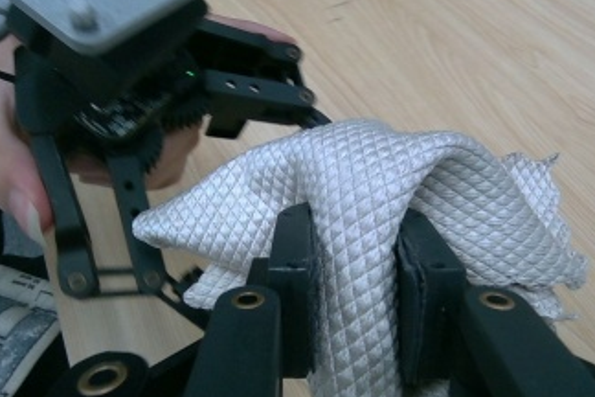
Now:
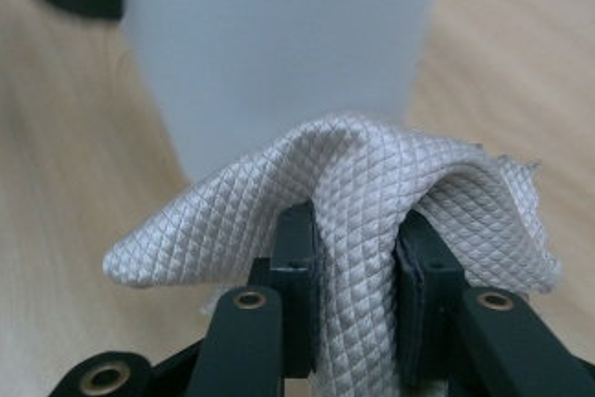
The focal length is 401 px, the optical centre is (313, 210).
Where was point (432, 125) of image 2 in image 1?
hidden
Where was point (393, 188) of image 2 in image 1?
moved
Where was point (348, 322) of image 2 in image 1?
moved
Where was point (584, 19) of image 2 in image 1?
[591, 192]
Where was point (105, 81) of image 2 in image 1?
hidden
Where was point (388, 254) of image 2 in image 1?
moved
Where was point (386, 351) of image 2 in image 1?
moved
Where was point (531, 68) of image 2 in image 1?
hidden
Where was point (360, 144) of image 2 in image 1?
hidden
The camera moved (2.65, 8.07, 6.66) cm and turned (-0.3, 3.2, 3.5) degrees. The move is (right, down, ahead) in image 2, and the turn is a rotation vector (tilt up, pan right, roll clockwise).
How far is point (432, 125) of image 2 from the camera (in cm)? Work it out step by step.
In image 1: hidden, so can't triangulate
Estimated depth ≈ 18.2 cm
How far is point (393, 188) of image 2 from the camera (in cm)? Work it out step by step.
In image 1: it moved, so can't triangulate
Estimated depth ≈ 8.5 cm
